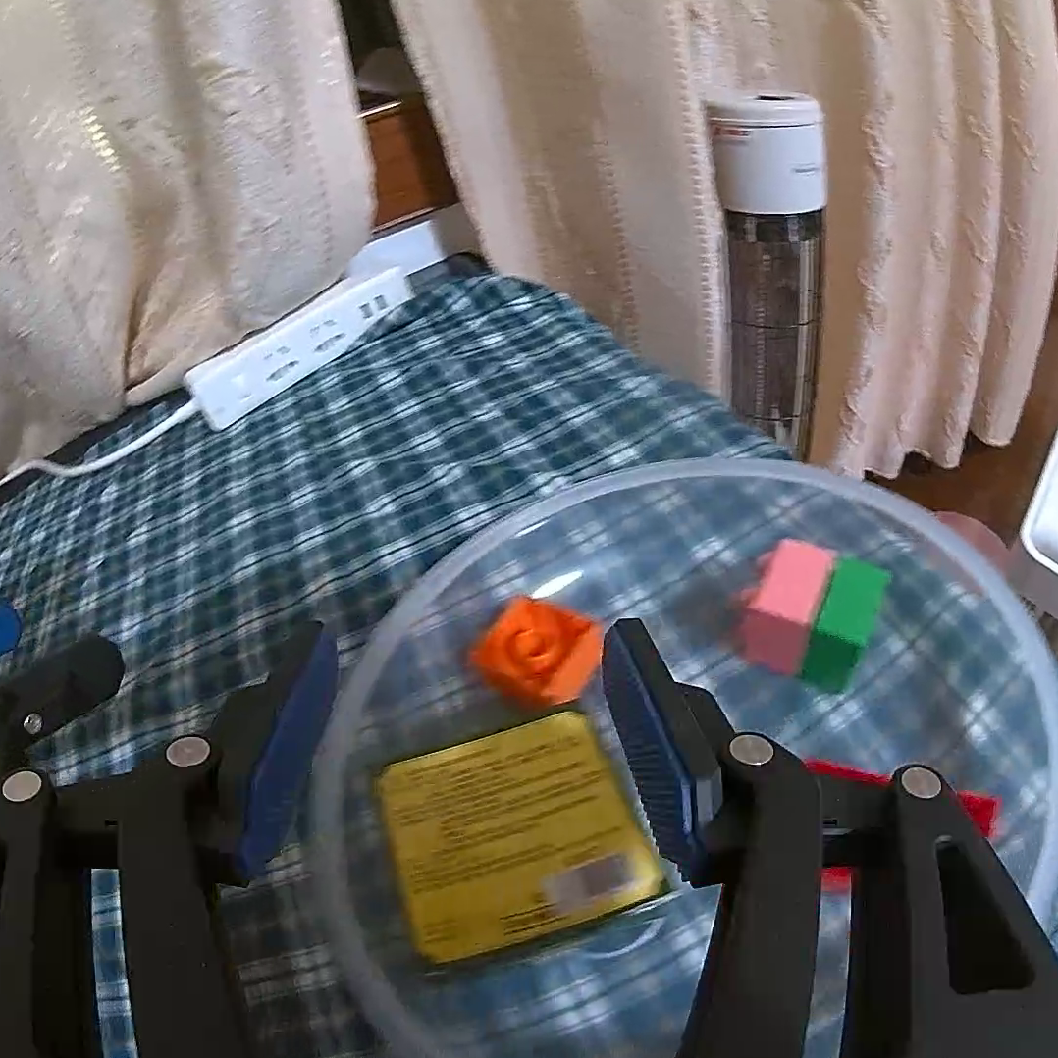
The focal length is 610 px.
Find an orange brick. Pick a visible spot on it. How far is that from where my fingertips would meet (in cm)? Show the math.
Where the fingertips would meet: pixel (479, 642), depth ≈ 12.9 cm
Orange brick: pixel (536, 660), depth ≈ 18.8 cm
Ahead = object depth - fingertip depth = 18.8 - 12.9 = 5.9 cm
Right of the fingertips ≈ 1.9 cm
Down from the fingertips ≈ 2.3 cm
Total distance = √(ahead² + right² + down²) = √(5.9² + 1.9² + 2.3²) = 6.6 cm
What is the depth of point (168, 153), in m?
0.39
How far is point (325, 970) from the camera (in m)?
0.14
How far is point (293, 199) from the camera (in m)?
0.35
